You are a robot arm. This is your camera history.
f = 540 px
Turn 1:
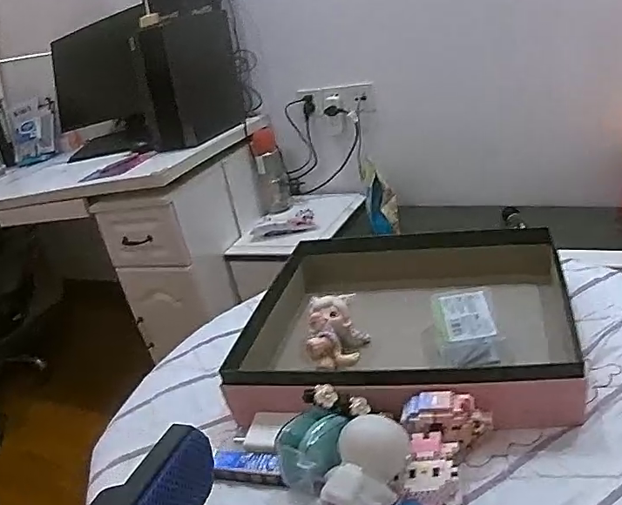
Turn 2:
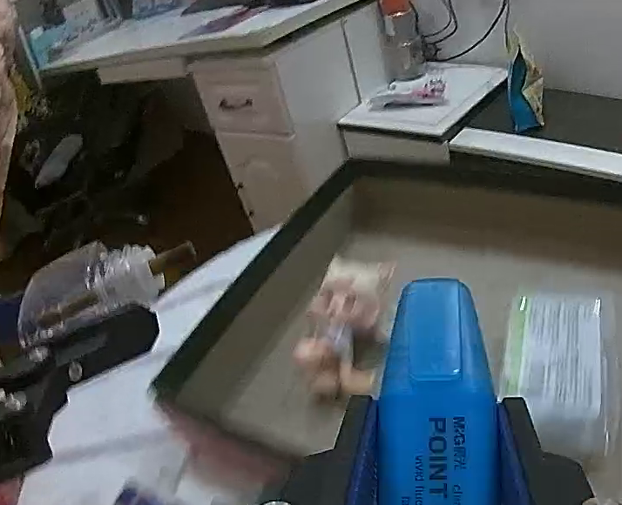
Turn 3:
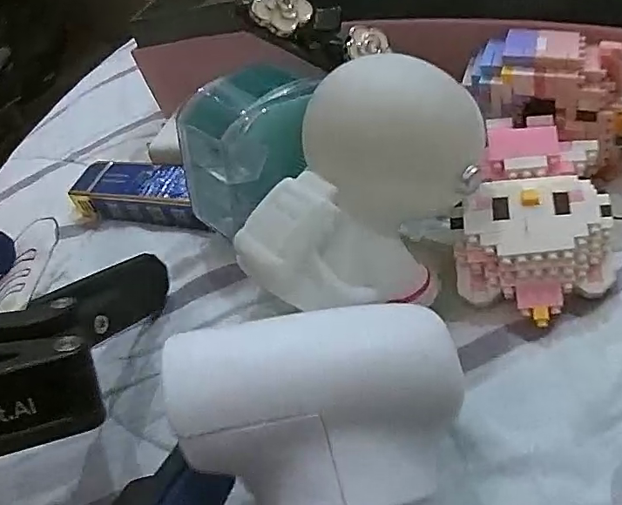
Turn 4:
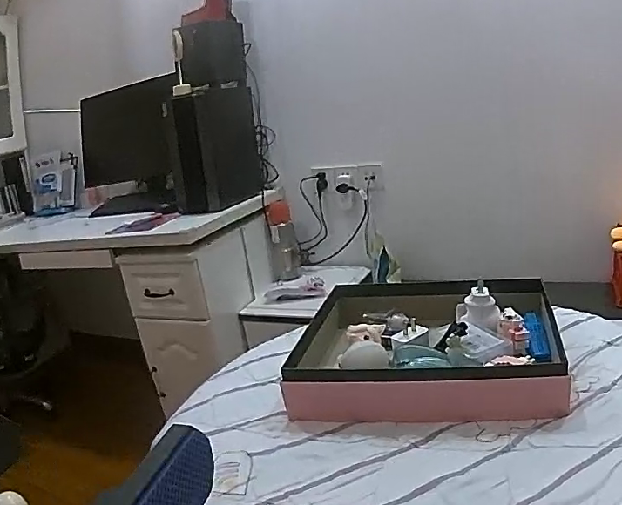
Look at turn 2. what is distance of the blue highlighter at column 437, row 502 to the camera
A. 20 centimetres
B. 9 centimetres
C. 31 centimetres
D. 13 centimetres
B
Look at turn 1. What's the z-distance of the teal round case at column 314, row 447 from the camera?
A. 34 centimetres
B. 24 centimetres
A
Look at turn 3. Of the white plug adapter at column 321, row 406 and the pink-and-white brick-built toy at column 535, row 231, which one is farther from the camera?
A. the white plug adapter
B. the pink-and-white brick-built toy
B
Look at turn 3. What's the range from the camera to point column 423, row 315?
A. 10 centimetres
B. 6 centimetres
A
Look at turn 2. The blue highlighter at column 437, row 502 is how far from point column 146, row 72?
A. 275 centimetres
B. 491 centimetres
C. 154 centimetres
C
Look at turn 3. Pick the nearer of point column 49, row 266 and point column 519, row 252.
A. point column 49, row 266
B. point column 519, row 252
B
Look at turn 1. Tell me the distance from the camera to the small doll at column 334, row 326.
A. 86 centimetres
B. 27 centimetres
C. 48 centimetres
C
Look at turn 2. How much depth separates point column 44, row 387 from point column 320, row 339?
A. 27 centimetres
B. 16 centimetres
B
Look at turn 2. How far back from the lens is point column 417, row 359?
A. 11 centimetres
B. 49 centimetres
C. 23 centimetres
A
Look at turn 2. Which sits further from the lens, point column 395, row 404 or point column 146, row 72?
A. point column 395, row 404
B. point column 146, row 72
B
